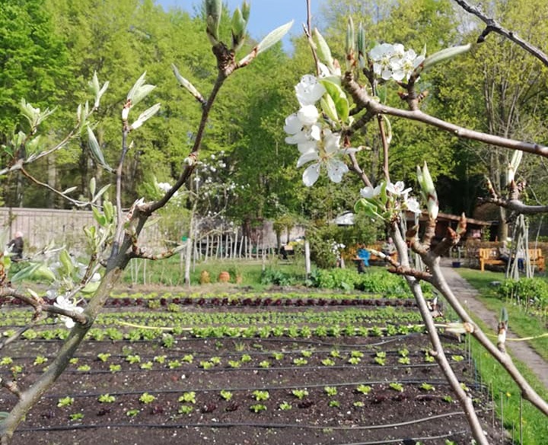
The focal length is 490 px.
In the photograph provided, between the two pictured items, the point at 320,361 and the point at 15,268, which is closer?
the point at 320,361

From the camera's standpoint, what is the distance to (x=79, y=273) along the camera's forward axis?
1.14 metres

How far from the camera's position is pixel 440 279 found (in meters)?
0.64

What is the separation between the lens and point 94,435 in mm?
3363

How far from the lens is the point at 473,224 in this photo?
20.4 metres

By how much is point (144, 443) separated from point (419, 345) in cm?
338

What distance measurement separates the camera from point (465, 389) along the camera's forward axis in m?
4.09

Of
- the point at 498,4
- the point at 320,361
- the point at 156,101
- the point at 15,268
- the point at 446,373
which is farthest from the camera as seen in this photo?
the point at 156,101

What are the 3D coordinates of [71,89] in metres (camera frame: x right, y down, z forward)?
(-7.14, -4.71, 17.33)

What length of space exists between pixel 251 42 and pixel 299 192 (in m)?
6.07

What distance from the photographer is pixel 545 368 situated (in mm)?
4996

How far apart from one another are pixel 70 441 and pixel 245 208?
1772 cm

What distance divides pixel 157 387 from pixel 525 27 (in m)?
14.0

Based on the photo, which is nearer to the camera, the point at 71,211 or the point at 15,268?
the point at 15,268

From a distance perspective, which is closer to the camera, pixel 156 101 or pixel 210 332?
pixel 210 332

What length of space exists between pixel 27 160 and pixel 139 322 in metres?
5.53

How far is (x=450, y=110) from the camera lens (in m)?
17.0

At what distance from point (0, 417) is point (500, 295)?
9.27m

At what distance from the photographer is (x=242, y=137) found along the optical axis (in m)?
20.7

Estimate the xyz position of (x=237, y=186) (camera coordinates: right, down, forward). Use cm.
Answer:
(-129, -125, 1719)

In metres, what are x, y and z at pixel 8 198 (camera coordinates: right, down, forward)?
(-10.37, -0.95, 19.16)

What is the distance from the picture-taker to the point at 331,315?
7160 millimetres

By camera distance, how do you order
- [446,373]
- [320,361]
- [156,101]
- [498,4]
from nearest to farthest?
[446,373]
[320,361]
[498,4]
[156,101]
